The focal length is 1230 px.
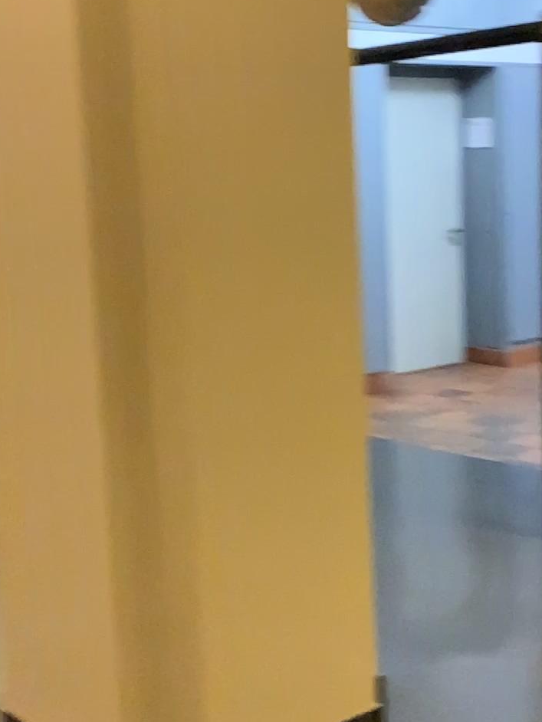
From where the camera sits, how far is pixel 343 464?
298 centimetres

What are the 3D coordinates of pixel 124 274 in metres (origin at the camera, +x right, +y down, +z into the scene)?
(-0.32, -0.19, 2.72)

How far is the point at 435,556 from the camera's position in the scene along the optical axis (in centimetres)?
456

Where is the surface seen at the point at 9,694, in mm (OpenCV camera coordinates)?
(-686, 875, 3288)

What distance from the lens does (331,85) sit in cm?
284

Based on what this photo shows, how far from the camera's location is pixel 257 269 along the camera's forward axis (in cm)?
275

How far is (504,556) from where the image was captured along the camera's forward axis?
14.8 ft

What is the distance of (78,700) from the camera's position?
9.86ft

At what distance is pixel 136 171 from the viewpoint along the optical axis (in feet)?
8.77

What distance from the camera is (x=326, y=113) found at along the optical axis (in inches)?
111

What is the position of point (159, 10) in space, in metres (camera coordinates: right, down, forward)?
(-0.24, -0.75, 2.60)

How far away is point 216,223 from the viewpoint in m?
2.68

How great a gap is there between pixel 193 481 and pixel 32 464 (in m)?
0.53
